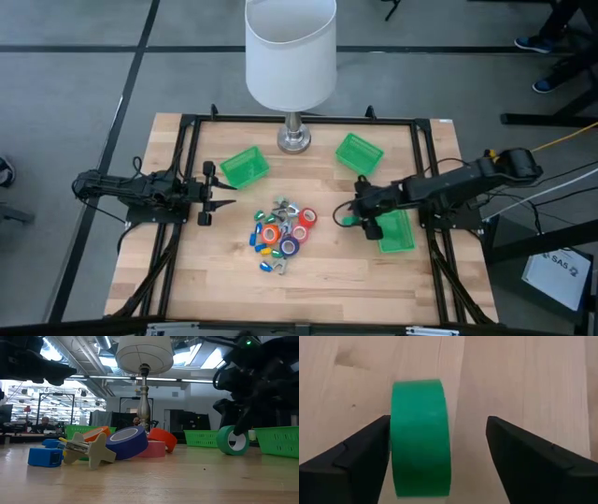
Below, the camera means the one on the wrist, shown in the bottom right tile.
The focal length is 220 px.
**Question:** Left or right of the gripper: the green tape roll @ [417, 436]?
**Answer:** Left.

